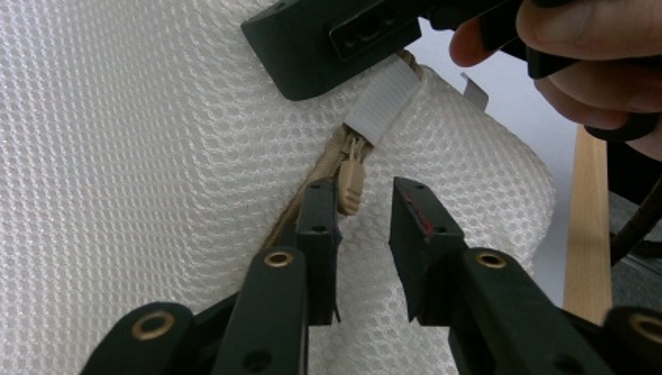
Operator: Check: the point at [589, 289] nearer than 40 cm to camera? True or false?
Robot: True
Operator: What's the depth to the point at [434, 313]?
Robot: About 7.8 cm.
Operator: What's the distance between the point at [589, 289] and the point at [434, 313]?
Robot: ~16.3 cm
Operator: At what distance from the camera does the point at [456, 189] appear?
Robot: That's 13.2 cm.
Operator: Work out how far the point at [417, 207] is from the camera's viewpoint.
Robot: I'd say 8.7 cm.
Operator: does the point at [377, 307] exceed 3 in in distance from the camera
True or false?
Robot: True
